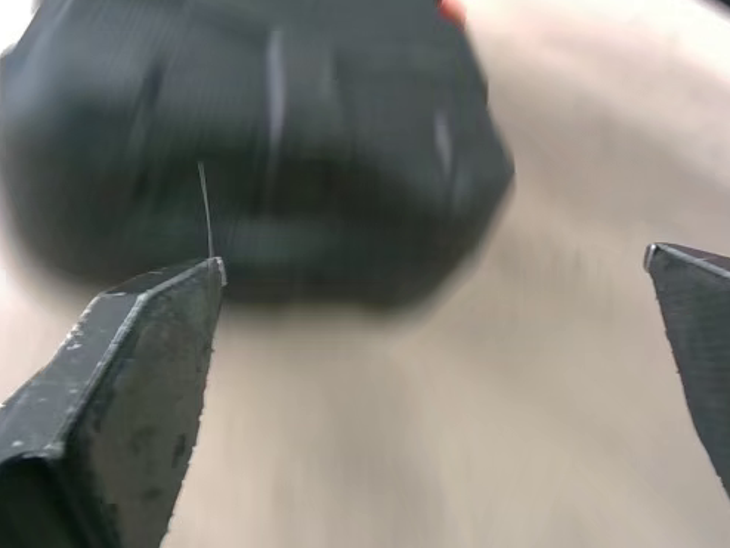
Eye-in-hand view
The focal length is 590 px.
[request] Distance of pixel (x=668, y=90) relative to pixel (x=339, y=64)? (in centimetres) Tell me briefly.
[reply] The Euclidean distance from pixel (x=339, y=64) to pixel (x=668, y=90) measures 33.7 cm.
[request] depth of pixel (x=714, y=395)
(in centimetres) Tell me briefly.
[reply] Pixel (x=714, y=395) is at a depth of 8.0 cm.
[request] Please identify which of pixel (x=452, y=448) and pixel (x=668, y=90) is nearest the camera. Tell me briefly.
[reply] Between pixel (x=452, y=448) and pixel (x=668, y=90), the one that comes first in depth is pixel (x=452, y=448).
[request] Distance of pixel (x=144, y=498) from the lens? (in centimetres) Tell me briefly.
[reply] Pixel (x=144, y=498) lies at roughly 7.0 cm from the camera.
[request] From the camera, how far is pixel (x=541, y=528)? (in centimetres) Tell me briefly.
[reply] Measured from the camera, pixel (x=541, y=528) is 15.5 cm away.
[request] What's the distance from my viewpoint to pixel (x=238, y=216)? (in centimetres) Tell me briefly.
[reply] Pixel (x=238, y=216) is at a depth of 13.0 cm.
